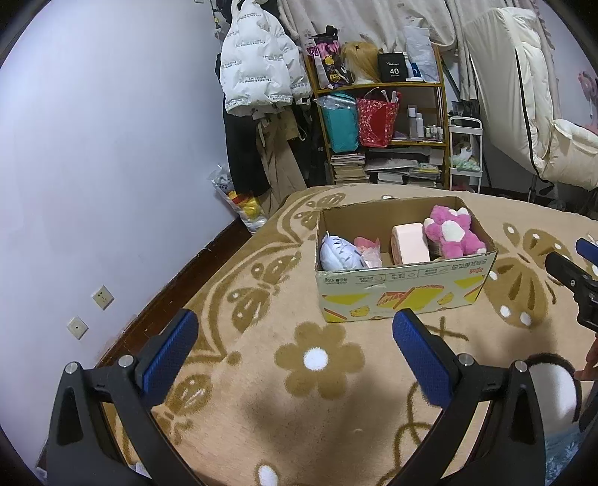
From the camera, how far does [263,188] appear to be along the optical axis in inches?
49.12

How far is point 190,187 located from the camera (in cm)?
113.6

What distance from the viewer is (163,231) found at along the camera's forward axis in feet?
3.40

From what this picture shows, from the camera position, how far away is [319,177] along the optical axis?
1333 mm

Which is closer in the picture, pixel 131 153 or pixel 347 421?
pixel 347 421

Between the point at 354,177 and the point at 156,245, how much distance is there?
112.6cm

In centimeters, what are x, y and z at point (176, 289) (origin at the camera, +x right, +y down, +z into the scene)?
(-64.4, 24.6, 111.7)

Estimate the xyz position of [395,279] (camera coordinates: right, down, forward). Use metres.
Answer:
(0.116, 0.041, 0.249)

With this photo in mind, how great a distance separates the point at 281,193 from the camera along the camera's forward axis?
132.9 centimetres

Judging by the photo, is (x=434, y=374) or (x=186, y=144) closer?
(x=434, y=374)

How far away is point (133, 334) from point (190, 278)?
45.9 centimetres

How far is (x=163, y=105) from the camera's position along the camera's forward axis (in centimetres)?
88.6

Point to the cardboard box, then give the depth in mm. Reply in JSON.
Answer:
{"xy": [404, 292], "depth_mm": 263}

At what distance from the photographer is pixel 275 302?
1.227 feet

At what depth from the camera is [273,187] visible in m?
1.29

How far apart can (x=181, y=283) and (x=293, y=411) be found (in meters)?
1.11

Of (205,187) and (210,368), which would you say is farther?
(205,187)

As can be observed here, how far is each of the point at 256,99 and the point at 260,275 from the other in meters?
0.74
